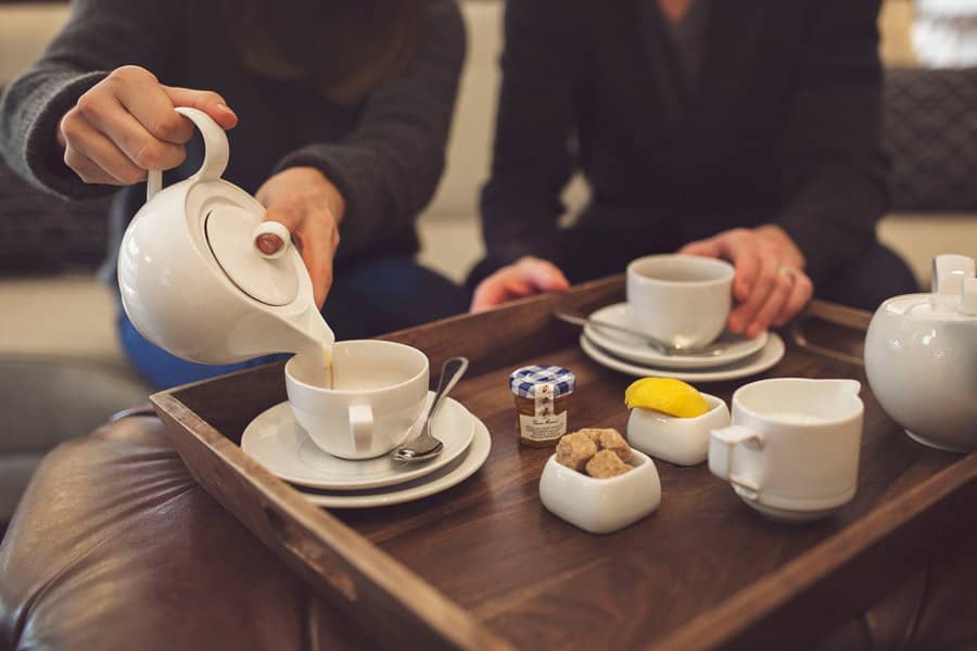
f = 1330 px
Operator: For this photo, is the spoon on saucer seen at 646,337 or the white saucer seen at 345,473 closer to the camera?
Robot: The white saucer
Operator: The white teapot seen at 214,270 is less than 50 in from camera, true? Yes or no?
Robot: Yes
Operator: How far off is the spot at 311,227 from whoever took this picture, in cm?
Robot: 98.0 cm
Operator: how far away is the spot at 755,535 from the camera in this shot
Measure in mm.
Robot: 792 mm
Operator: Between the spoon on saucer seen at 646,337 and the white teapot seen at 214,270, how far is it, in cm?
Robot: 36.9 cm
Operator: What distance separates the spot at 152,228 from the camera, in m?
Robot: 0.836 m
